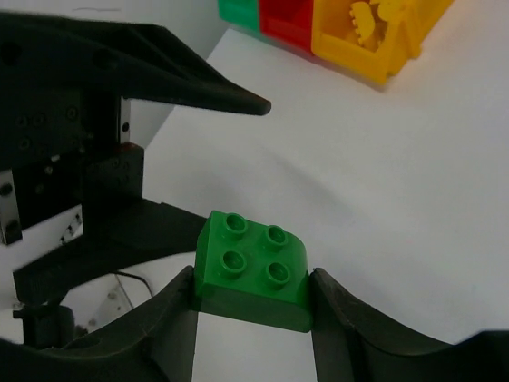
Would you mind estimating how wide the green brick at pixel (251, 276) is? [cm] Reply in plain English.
It's about 4.0 cm across.
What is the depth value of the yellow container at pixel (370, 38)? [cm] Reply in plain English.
Close to 41.8 cm.
